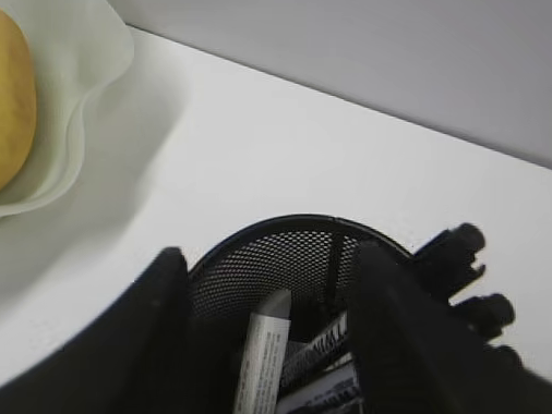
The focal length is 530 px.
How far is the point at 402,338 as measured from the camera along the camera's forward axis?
88 millimetres

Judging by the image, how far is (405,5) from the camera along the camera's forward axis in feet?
0.725

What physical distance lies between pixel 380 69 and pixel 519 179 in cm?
8.5

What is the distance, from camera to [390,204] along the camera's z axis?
257 millimetres

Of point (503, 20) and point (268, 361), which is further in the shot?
point (503, 20)

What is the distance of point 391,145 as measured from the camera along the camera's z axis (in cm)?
27.0

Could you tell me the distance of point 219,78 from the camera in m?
0.292

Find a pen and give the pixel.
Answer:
(258, 375)

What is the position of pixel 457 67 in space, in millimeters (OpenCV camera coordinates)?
(81, -63, 238)

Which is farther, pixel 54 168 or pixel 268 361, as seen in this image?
pixel 54 168

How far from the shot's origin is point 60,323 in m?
0.240

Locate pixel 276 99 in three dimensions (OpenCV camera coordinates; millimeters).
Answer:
(0, -58, 286)

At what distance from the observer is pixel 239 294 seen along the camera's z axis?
0.166 m

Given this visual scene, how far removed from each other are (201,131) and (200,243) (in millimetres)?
63

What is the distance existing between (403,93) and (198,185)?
11.3 cm

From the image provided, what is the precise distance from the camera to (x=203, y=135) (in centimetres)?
27.7

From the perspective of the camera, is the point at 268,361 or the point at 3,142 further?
the point at 3,142

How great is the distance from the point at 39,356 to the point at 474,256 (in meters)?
0.189
